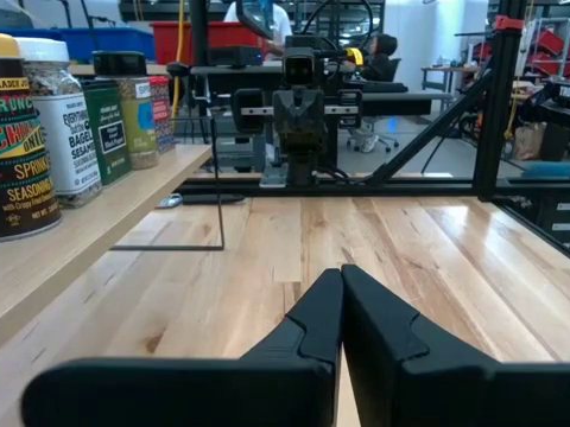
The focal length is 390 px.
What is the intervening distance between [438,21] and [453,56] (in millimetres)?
436

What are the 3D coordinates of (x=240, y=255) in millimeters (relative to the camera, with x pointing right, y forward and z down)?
(-61, 537, 58)

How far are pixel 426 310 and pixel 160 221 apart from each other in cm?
45.6

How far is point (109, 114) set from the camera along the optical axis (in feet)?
1.084

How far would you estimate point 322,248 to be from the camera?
55.0 cm

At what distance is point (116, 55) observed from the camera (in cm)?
35.0

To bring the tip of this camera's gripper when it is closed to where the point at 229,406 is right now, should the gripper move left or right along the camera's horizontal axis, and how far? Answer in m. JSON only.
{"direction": "left", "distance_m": 0.022}

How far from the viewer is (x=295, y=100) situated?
1.825 feet

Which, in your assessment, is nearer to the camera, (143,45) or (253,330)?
(253,330)

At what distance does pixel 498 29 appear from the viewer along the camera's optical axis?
25.91 inches

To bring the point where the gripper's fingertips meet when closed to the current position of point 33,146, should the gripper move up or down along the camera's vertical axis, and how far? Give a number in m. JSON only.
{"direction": "up", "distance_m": 0.059}

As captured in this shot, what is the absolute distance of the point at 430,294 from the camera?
17.05 inches

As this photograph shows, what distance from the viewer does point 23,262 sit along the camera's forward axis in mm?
207

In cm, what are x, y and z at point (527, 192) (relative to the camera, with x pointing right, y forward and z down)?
(50.2, 76.0, -4.3)

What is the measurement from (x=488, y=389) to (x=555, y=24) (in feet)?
18.742

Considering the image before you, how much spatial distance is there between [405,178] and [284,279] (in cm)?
47.5

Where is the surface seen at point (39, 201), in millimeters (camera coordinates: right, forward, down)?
(-145, 235, -7)

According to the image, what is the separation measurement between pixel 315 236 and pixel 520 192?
47.9cm

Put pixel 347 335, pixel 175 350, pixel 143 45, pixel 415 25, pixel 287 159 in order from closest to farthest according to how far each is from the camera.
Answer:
pixel 347 335, pixel 175 350, pixel 287 159, pixel 143 45, pixel 415 25

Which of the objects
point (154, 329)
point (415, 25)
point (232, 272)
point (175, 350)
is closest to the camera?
point (175, 350)

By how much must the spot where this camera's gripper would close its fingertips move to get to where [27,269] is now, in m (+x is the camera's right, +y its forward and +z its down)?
(-0.146, 0.091, 0.008)

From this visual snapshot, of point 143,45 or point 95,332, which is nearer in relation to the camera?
point 95,332

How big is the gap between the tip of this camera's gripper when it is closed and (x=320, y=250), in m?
0.440

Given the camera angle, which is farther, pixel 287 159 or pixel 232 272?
pixel 287 159

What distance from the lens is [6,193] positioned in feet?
0.729

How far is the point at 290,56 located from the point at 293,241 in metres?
0.271

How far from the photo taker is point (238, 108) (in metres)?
0.581
